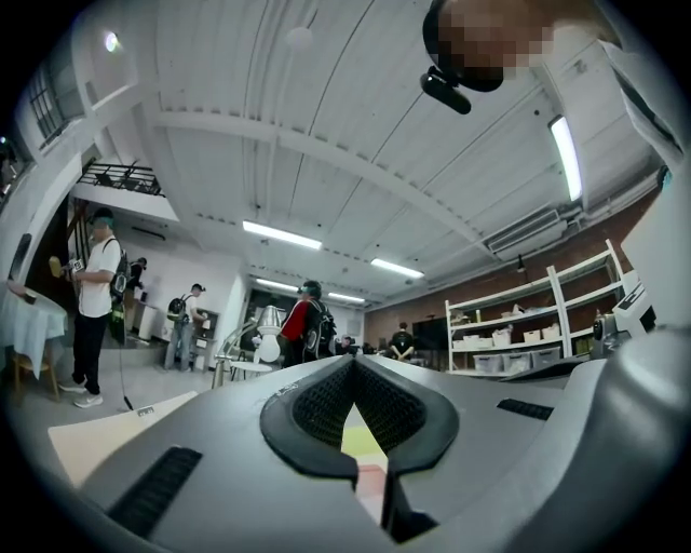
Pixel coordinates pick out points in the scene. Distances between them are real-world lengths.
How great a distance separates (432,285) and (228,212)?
5026mm

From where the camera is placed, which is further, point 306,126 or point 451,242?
point 451,242

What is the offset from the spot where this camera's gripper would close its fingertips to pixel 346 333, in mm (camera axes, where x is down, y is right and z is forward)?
(2021, -177, 5572)

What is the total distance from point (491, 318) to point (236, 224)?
5.33m

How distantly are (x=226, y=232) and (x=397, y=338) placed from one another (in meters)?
4.27

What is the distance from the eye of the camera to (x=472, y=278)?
3348mm

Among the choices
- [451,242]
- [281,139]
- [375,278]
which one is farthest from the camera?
[375,278]

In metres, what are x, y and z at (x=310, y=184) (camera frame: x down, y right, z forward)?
(-1.187, -0.523, 1.926)

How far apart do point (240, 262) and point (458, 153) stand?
4675 millimetres

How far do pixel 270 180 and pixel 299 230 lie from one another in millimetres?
1198

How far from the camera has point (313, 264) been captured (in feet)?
13.22

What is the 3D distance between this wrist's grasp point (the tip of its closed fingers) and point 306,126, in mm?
1969

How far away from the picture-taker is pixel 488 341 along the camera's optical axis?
216.9 cm

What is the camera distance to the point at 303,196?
2102 mm

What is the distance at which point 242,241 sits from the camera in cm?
321.0

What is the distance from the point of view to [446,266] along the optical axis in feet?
11.61

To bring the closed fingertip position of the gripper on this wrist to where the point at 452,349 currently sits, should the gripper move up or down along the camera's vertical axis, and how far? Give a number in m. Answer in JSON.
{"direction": "down", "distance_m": 1.368}

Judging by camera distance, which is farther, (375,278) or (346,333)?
(346,333)

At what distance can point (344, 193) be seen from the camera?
205.1cm

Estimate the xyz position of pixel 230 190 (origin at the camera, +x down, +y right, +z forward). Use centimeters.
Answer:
(-127.1, -179.4, 195.5)

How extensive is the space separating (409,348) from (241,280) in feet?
14.70

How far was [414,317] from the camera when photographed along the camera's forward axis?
4.55 meters

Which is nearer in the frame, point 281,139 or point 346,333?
point 281,139

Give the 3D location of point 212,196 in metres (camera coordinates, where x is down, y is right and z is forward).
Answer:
(-1.280, -2.224, 2.004)

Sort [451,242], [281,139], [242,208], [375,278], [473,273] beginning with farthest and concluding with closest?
[375,278] → [473,273] → [451,242] → [242,208] → [281,139]

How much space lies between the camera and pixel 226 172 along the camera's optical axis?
65.50 inches

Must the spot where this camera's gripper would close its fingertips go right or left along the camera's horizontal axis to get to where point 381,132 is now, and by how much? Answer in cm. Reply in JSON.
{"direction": "right", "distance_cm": 29.4}
